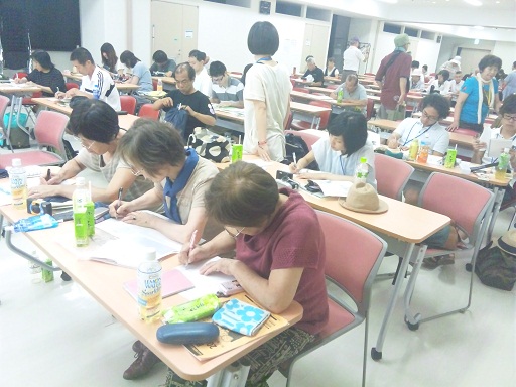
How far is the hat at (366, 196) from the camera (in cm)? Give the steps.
Endpoints: (338, 200), (388, 205)
True span: about 25.5 cm
Span in pixels = sqrt((388 - 338)^2 + (205 - 200)^2) = 50 px
Focal length: about 430 px
Distance from the camera = focal length * true span / span in pixels = 430 * 25.5 / 50 = 219.3 cm
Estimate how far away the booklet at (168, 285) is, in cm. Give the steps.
Endpoints: (129, 294), (188, 278)
True span: about 19.2 cm
Span in pixels = sqrt((188 - 129)^2 + (294 - 278)^2) = 61 px
Distance from the camera = focal length * true span / span in pixels = 430 * 19.2 / 61 = 135.3 cm
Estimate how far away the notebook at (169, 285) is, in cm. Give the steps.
Endpoints: (129, 294), (188, 278)
True span: about 19.3 cm
Span in pixels = sqrt((188 - 129)^2 + (294 - 278)^2) = 61 px
Distance from the camera = focal length * true span / span in pixels = 430 * 19.3 / 61 = 136.0 cm
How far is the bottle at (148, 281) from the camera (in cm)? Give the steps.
Endpoints: (149, 249), (149, 322)
True span: about 19.6 cm
Span in pixels = 322 - 249 = 73 px
Distance from the camera = focal length * true span / span in pixels = 430 * 19.6 / 73 = 115.5 cm
